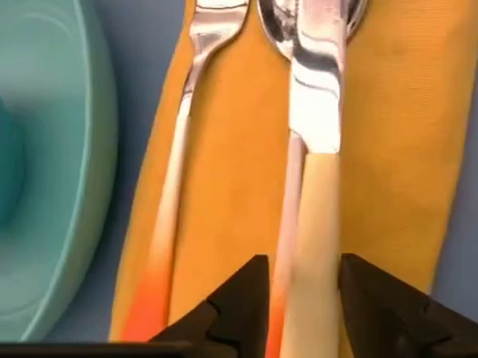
The way the knife at (319, 79) must go, vertically in the frame, to land at the fork at (179, 143) is down.
To reach the knife at (319, 79), the fork at (179, 143) would have to move horizontally in the image, toward the right.
In image terms, the vertical direction the knife at (319, 79) must move to reach the yellow-orange napkin at (413, 148) is down.
As viewed by the camera, the yellow-orange napkin at (413, 148) sits, relative to the gripper fingers, on the right.
